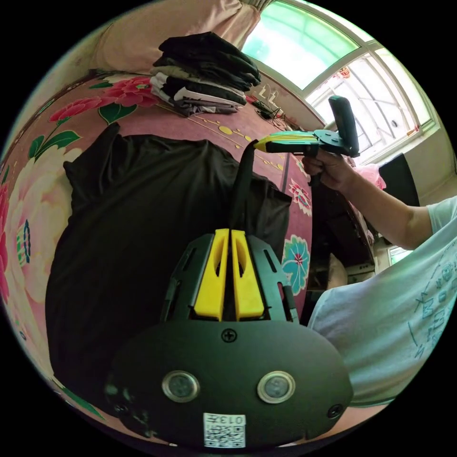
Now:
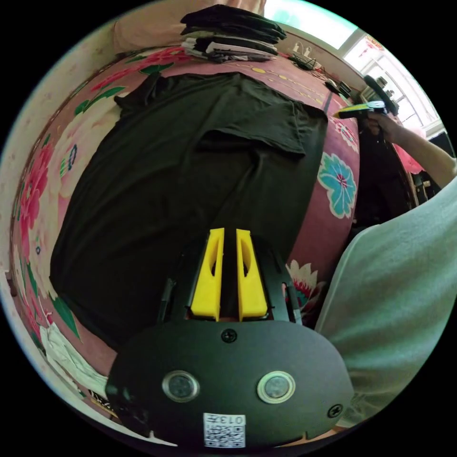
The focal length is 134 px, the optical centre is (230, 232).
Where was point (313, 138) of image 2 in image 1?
[277, 228]
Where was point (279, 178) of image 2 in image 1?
hidden
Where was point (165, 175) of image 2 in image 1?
[153, 312]
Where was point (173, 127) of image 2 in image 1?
[142, 244]
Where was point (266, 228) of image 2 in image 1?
hidden
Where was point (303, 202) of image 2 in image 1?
hidden
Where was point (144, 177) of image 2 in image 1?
[131, 313]
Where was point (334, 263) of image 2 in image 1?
hidden
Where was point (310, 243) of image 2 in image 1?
hidden
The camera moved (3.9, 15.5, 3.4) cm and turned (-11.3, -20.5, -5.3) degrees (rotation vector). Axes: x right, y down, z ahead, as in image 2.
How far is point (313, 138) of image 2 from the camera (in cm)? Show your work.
Same point in image 1: (277, 228)
Lens distortion: too large to triangulate
Depth ≈ 21.5 cm
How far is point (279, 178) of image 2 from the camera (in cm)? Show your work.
Same point in image 1: hidden, so can't triangulate
Depth ≈ 19.4 cm
